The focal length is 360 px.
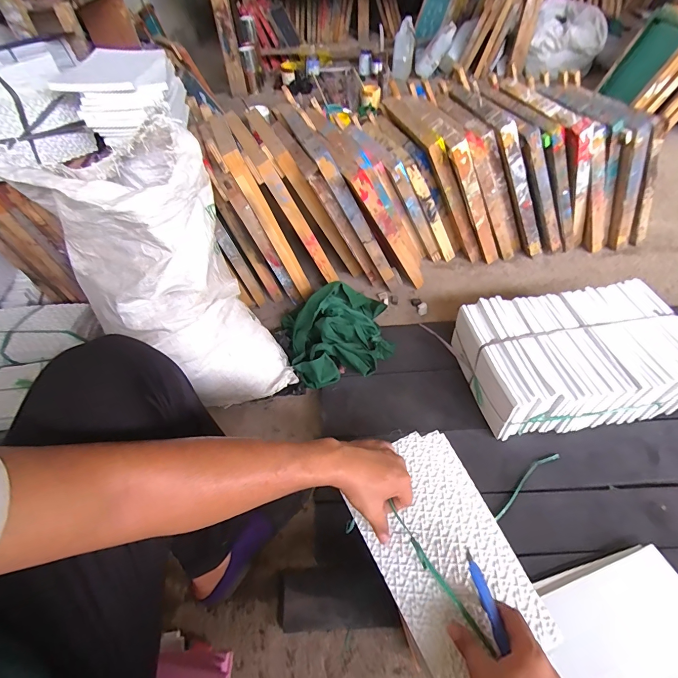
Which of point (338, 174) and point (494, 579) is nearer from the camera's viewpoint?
point (494, 579)

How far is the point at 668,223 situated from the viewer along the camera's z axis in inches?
49.54

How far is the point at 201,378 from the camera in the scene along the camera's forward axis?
0.775m

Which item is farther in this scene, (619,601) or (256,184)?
(256,184)

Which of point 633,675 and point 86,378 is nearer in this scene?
point 86,378

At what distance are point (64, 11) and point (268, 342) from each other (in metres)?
1.246

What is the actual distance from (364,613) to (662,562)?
1.725ft

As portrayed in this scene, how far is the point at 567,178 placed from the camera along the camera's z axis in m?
0.990

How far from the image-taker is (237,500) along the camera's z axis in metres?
0.383

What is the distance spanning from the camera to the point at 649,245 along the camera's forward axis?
1.192m

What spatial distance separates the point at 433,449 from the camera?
57.6 cm

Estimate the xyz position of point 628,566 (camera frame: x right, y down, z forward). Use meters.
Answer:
(0.508, 0.400, 0.631)

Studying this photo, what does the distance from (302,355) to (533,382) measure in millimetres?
514

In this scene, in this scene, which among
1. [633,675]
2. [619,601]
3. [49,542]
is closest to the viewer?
[49,542]

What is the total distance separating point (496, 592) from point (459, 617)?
54mm

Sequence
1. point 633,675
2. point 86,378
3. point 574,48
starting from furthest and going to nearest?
point 574,48 → point 633,675 → point 86,378

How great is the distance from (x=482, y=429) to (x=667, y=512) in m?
0.350

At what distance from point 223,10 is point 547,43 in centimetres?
185.7

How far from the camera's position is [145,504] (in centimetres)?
32.5

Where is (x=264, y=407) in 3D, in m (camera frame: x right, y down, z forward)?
(-0.188, 0.172, 0.907)

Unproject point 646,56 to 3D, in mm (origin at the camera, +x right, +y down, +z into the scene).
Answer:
(1313, -1207, 1534)

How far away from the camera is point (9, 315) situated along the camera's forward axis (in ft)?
2.706

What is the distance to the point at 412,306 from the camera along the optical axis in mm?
1095
